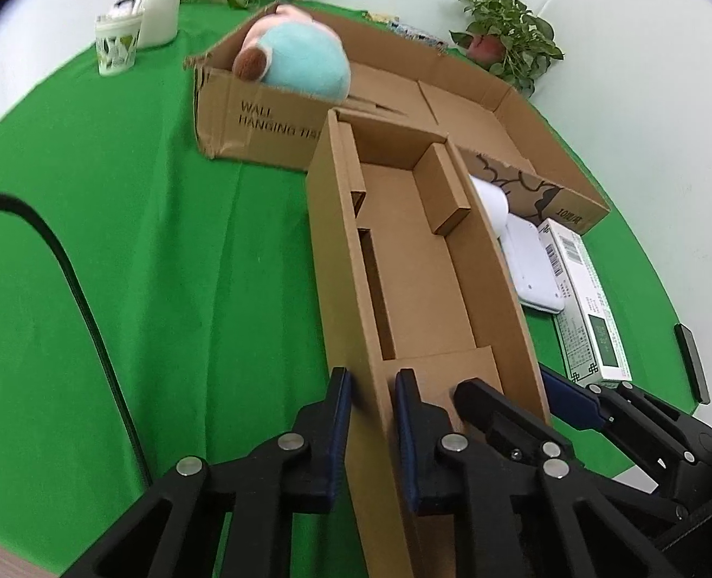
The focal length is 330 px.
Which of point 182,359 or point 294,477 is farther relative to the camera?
point 182,359

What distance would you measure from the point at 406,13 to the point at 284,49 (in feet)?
3.64

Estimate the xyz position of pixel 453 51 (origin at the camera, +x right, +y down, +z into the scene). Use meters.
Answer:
(0.359, -0.907, 0.986)

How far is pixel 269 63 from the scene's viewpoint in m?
0.19

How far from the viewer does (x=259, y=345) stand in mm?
177

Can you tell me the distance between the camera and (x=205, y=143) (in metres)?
0.23

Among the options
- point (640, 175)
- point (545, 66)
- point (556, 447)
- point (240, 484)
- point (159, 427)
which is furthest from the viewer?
point (545, 66)

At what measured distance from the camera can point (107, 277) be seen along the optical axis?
165mm

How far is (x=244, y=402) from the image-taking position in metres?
0.16

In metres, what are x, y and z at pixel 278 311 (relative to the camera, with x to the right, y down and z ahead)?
(-0.045, 0.013, 0.191)

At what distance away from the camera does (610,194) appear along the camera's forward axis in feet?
2.16

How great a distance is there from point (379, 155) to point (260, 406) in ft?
0.56

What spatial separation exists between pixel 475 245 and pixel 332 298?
0.291 ft

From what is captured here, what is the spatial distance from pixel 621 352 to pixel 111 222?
17.06 inches

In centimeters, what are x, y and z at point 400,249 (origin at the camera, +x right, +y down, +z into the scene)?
(2.5, -2.2, 18.7)

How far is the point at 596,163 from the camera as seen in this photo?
693mm

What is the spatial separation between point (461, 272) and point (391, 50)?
0.48m

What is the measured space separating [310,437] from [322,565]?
0.11m

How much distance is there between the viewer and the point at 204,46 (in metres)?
0.36

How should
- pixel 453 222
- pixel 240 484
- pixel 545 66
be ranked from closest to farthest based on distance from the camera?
pixel 240 484 < pixel 453 222 < pixel 545 66

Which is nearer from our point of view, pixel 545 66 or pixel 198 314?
pixel 198 314

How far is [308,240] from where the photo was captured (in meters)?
0.23

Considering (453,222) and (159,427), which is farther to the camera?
(453,222)
